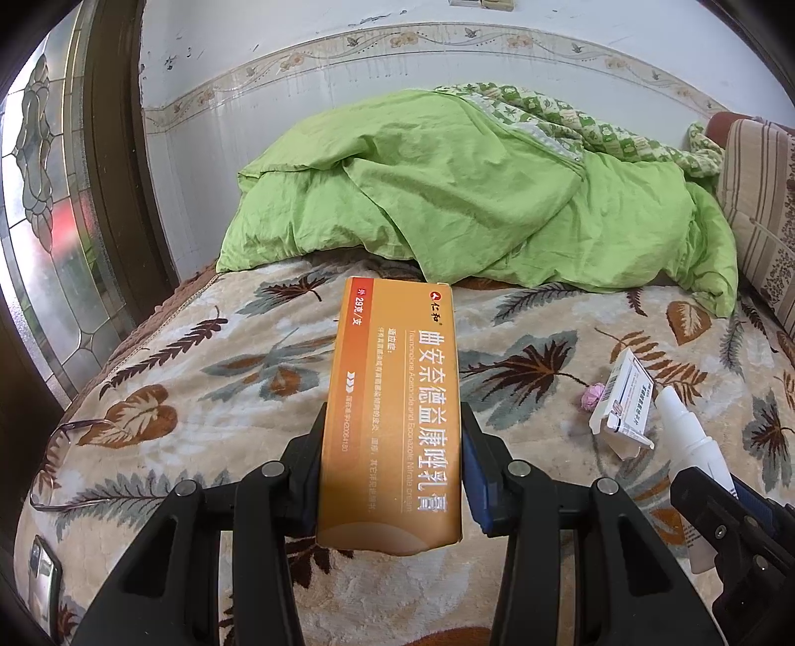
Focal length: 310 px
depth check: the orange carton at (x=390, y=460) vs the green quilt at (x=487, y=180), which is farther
The green quilt, it's more distant.
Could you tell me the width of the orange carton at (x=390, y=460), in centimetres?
Roughly 4.4 centimetres.
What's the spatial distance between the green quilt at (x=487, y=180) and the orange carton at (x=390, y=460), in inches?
16.3 inches or so.
